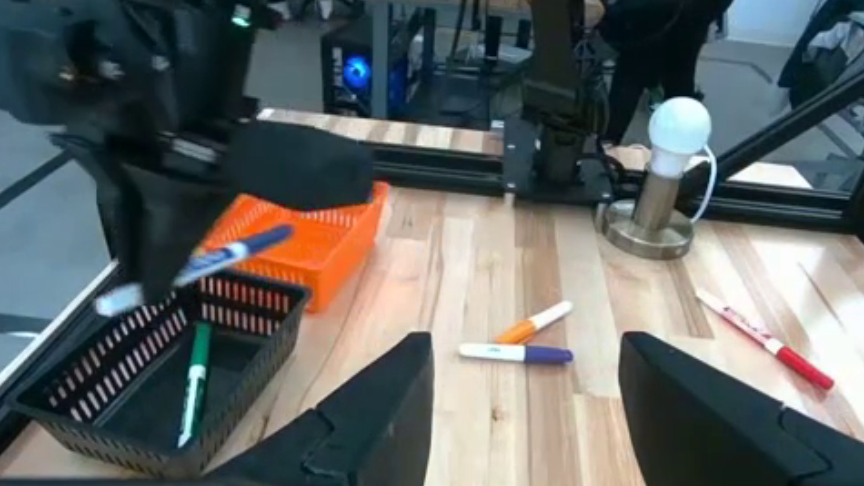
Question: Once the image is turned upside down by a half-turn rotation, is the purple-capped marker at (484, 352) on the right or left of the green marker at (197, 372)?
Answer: left

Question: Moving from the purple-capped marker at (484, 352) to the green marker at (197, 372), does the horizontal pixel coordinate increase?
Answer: no

